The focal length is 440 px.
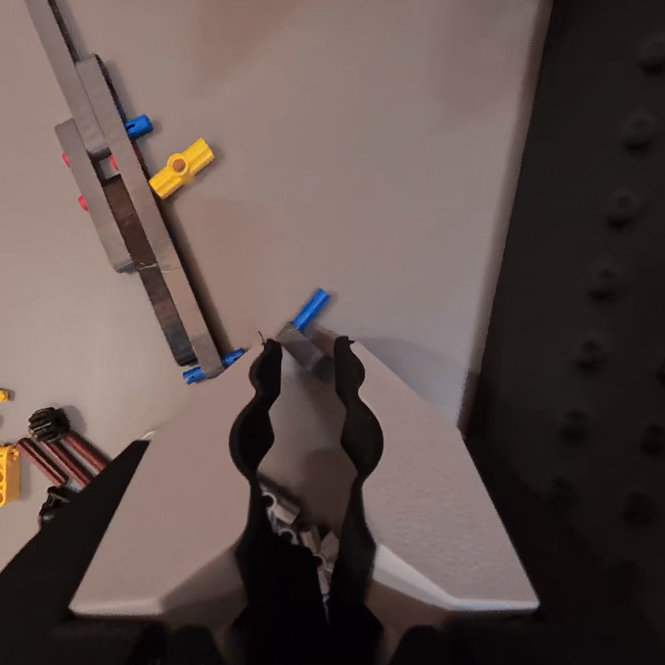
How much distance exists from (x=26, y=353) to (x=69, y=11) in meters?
0.124

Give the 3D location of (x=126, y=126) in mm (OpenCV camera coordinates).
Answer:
(-73, -69, 164)

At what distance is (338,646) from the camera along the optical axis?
0.148m

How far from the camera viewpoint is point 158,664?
0.054m

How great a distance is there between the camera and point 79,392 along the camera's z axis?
16.4cm

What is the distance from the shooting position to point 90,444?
0.163 m

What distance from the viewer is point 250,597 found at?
6.6 cm

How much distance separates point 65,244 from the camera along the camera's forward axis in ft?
0.552

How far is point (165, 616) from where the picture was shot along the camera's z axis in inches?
2.20

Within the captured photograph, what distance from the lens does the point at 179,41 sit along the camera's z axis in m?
0.172

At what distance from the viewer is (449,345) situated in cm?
16.0

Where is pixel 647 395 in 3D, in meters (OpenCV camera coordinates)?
(0.095, 0.021, 0.137)

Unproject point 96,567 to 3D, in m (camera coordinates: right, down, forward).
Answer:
(-0.037, 0.037, 0.062)
